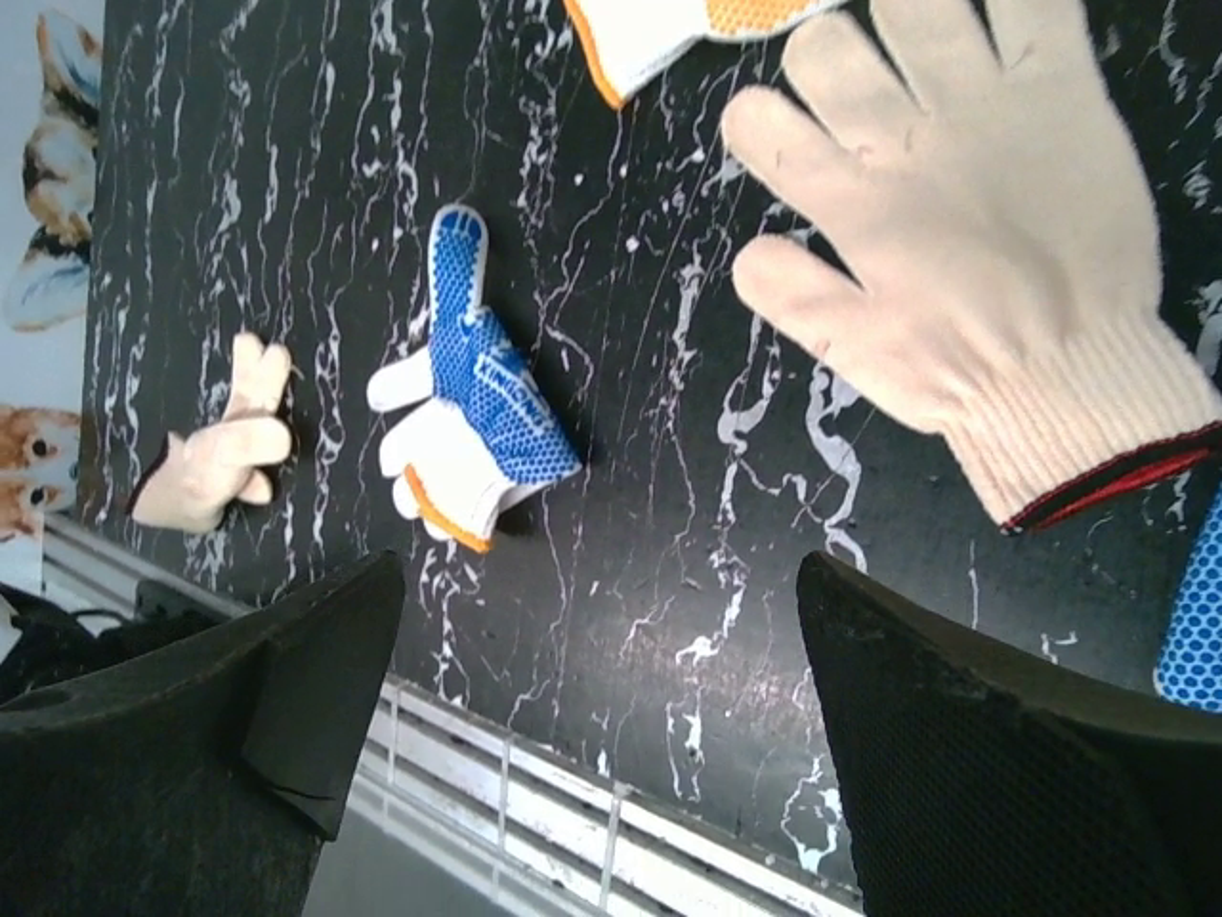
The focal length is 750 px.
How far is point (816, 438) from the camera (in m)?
0.305
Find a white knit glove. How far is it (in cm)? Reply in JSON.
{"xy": [974, 268], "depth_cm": 26.4}
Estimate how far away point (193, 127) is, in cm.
57.8
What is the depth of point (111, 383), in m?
0.659
